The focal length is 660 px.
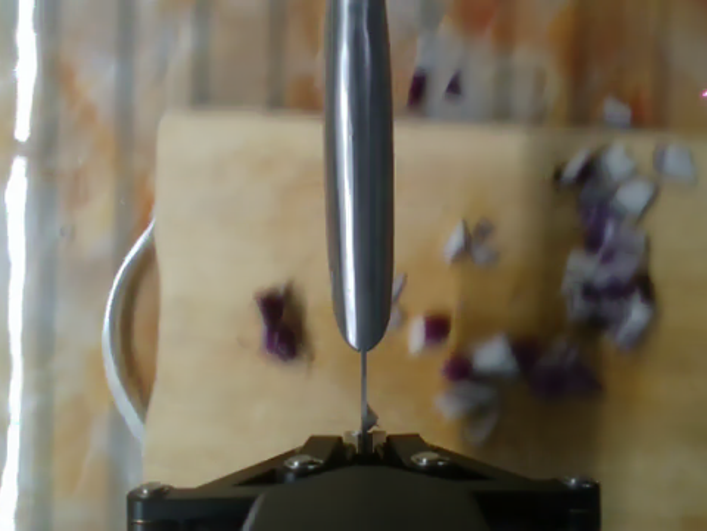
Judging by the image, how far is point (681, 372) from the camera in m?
0.325

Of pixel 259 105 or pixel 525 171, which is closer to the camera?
pixel 525 171

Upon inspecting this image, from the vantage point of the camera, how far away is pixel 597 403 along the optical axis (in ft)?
1.072

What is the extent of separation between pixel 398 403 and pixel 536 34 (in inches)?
7.93

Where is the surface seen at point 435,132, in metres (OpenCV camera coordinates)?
(0.041, -0.066, 0.328)

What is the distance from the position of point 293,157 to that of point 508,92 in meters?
0.116

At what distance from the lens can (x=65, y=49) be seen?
35.6 centimetres

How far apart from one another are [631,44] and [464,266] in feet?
0.472

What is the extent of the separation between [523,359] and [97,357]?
0.726 feet

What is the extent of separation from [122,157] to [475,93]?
0.187 m

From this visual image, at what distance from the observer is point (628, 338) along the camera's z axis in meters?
0.321

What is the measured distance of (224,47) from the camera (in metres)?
0.351

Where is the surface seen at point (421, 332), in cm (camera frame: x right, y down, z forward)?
(3.4, 3.3, 33.0)

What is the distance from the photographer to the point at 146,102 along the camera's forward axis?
13.93 inches

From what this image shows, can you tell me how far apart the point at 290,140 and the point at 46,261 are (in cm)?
14.6

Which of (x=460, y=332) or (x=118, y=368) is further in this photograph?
(x=118, y=368)

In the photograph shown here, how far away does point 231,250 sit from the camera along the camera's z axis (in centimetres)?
33.5

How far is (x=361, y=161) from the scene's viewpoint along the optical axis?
145 millimetres

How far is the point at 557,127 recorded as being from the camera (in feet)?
1.116

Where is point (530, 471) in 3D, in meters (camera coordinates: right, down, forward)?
(0.088, 0.102, 0.330)

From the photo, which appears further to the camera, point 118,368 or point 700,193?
point 118,368
